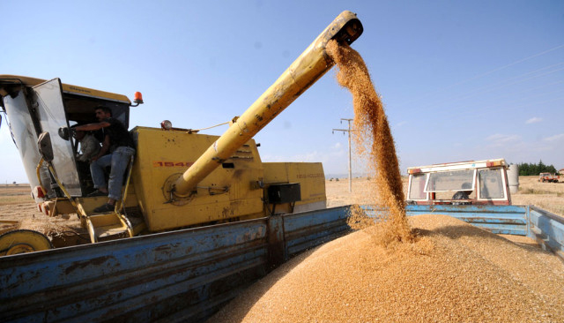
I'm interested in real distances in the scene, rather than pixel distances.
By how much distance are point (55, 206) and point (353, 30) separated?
3.56m

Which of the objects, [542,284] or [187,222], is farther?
[187,222]

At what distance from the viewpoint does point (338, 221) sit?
4.43 m

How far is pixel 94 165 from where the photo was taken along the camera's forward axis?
301 cm

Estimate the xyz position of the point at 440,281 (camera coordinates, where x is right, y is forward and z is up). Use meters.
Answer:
(1.19, 2.00, -0.90)

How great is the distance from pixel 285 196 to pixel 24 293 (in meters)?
3.16

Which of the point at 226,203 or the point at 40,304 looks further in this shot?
the point at 226,203

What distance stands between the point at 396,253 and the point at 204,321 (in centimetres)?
181

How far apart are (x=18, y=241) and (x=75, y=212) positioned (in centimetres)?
75

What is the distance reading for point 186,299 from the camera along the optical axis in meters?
2.33

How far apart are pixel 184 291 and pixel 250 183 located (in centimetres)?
194

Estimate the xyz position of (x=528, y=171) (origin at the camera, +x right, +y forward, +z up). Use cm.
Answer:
(4352, 4712, -179)

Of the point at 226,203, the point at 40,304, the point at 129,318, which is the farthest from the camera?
the point at 226,203

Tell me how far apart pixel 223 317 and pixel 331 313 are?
104 centimetres

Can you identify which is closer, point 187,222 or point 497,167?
point 187,222

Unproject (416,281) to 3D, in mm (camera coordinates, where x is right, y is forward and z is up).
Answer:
(1023, 2029, -909)

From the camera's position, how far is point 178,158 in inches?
132

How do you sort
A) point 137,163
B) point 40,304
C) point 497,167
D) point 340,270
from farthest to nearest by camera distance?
point 497,167
point 137,163
point 340,270
point 40,304

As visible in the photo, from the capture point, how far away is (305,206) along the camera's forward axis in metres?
5.31

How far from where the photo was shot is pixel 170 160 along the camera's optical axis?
327cm

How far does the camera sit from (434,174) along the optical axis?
224 inches

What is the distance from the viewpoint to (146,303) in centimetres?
210

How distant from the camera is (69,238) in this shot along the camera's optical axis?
2.84 metres
